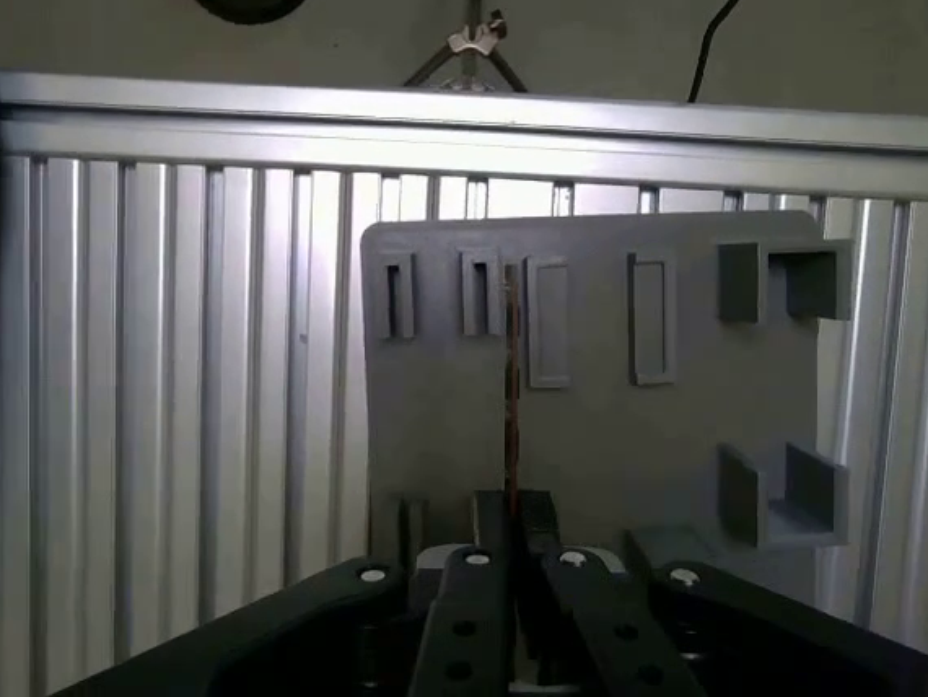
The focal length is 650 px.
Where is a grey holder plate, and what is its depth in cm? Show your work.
Location: (671, 324)
Edge pixels: (368, 405), (814, 405)
Size in pixels = 814 - 368 = 446 px
Real size ≈ 20.5 cm
Depth = focal length * real size / size in pixels = 650 * 20.5 / 446 = 29.9 cm
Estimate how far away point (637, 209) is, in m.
0.294
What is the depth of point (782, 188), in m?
0.295
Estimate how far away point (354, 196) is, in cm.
29.2
